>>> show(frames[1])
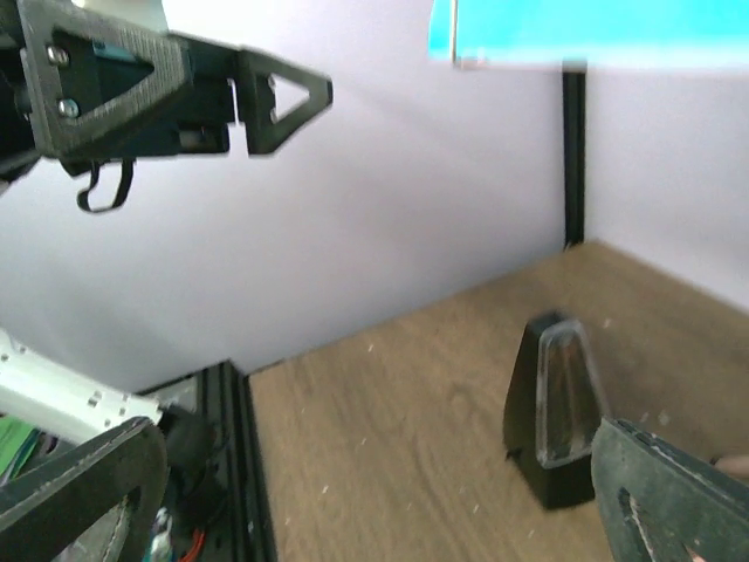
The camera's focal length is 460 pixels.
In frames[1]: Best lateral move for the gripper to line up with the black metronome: right.
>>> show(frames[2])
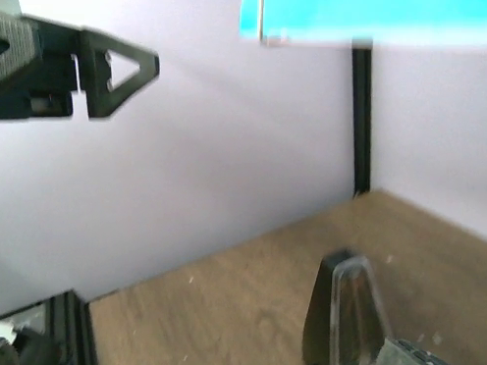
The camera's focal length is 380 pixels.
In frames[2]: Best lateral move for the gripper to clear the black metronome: left.
